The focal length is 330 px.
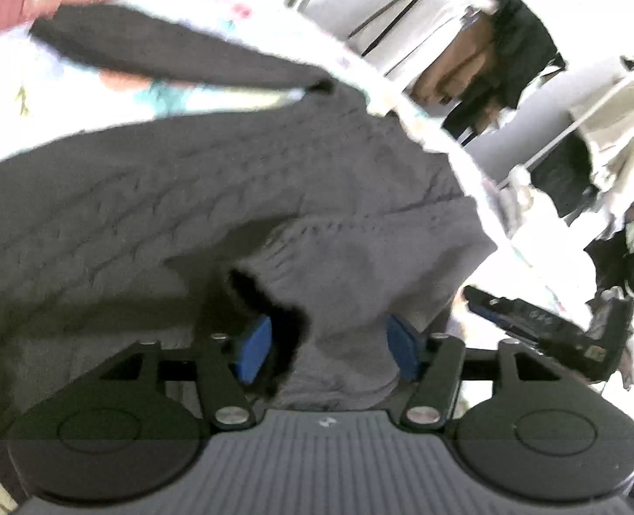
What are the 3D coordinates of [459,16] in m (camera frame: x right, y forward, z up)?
(0.481, 0.819, 0.826)

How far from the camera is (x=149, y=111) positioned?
29.1 centimetres

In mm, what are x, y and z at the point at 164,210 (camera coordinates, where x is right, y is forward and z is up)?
(-118, 233, 36)

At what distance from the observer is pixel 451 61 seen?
0.97 m

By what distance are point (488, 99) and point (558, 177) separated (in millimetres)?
512

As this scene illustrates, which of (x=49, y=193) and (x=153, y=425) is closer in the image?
(x=153, y=425)

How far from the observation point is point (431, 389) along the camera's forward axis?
0.07 metres

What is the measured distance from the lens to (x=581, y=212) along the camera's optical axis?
3.859 feet

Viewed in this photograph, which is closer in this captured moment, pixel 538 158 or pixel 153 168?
pixel 153 168

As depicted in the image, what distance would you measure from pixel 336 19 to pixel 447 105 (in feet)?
2.15

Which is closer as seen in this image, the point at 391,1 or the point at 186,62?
the point at 186,62

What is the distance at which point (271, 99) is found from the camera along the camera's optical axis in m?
0.43

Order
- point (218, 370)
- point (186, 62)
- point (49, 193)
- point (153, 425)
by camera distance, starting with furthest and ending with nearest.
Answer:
1. point (186, 62)
2. point (49, 193)
3. point (218, 370)
4. point (153, 425)

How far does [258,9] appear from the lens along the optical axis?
62.8 cm

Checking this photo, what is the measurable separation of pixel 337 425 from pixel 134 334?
6.75 inches

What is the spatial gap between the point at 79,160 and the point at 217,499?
10.25 inches

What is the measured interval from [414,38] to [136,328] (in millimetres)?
1194

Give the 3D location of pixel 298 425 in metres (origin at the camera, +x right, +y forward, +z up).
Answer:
(-0.004, 0.061, -0.034)

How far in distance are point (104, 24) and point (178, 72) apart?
0.15m

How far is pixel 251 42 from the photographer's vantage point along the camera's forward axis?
0.50 m

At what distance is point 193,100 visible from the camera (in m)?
0.34

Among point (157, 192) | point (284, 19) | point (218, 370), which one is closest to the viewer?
point (218, 370)

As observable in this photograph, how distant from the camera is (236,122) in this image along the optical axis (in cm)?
33.4
